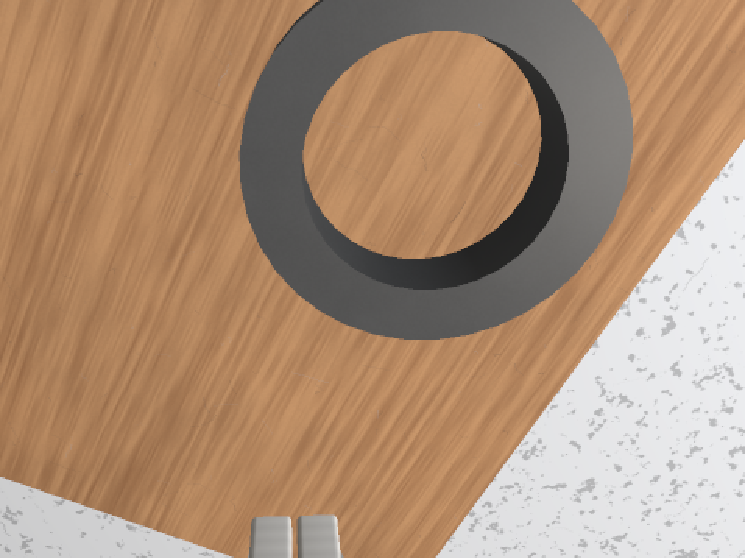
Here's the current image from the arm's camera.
- Where do I need to move, side to side and up and down, to be pointing at the roll of tape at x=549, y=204 in centimeters?
= right by 7.8, up by 3.2
- With respect to the gripper, is the surface at x=247, y=22 located on the left or on the right?
= left
- How much do the fingers need to go left or right to get in line with the surface at x=226, y=162 in centimeters?
= left by 2.0
- Moving forward 20cm along where it's aimed, does the hand stay short of the roll of tape?
= No.
- Distance from the jaw tips to the surface at x=226, y=162 along the approach axis in centimeters?
= 11.7
- Is the gripper going to be short of the surface at x=247, y=22 even after moving 25cm in the direction it points?
= No.
- According to the camera on the gripper, do we move up or down to point at the surface at x=226, y=162?
= up
